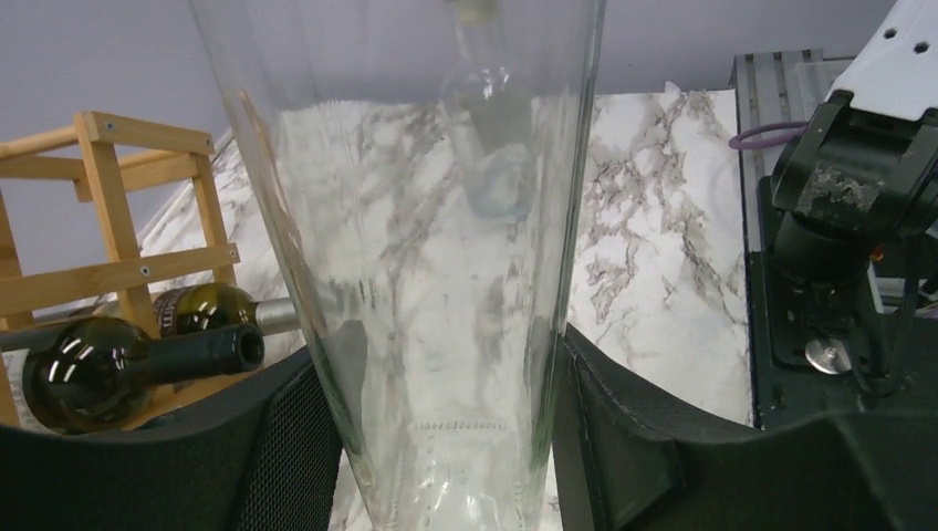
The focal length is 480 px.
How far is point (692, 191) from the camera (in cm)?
47.4
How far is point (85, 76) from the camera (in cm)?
58.1
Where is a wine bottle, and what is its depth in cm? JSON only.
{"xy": [86, 364], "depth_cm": 28.1}
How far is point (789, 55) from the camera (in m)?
0.554
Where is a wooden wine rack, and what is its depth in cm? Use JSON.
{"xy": [105, 176], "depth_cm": 33.5}
